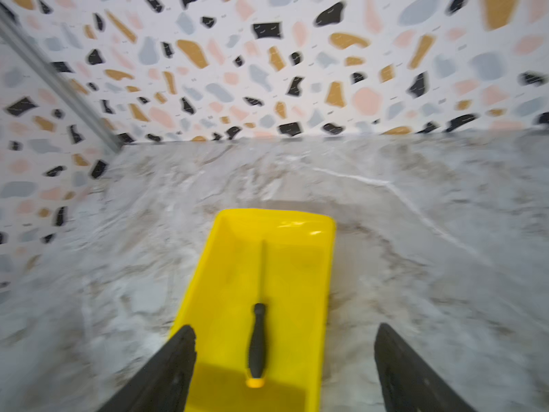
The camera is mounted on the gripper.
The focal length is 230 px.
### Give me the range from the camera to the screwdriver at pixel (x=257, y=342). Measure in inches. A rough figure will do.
12 inches

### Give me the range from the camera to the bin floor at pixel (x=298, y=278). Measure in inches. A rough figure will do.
14 inches

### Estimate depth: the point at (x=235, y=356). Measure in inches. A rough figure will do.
12 inches

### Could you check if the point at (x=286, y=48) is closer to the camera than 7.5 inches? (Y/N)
N

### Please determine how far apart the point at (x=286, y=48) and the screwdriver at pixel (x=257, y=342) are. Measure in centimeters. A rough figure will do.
45 centimeters

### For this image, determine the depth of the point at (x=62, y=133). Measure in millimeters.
586 millimeters

